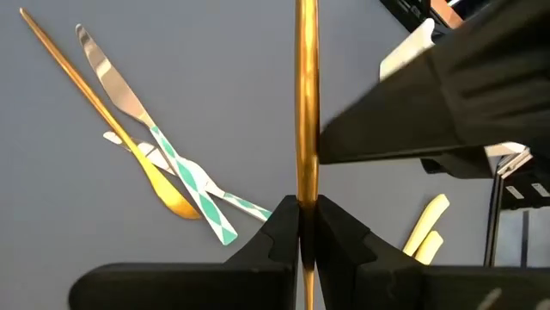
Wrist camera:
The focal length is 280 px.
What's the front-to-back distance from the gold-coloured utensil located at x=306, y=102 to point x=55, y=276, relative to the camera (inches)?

4.1 inches

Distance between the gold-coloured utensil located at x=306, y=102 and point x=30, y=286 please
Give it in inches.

8.8 inches

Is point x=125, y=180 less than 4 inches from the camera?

no

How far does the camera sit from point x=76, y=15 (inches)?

9.4 inches

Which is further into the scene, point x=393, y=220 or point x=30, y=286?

point x=393, y=220

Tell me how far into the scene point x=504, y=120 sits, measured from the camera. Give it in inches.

2.9 inches

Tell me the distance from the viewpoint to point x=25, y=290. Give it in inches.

7.1 inches

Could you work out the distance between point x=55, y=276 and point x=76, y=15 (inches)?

8.4 inches

